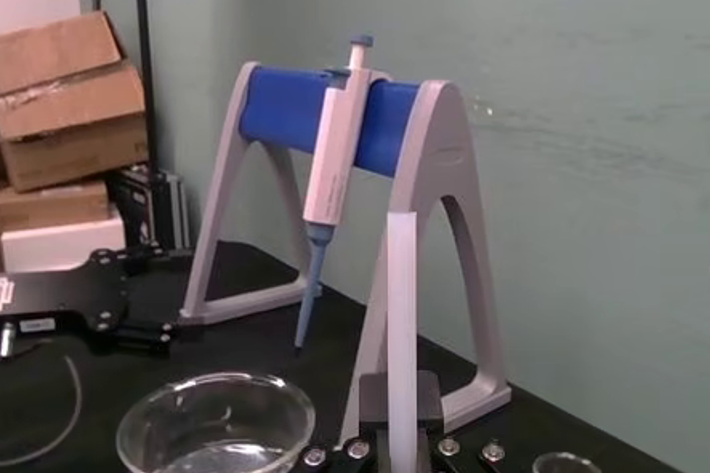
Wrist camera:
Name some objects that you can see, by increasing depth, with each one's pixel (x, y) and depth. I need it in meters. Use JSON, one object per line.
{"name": "pipette stand", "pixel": [436, 161], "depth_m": 0.434}
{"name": "pipette", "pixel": [345, 100], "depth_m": 0.468}
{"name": "pipette stand", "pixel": [234, 141], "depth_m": 0.644}
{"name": "white box", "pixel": [64, 246], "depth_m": 1.694}

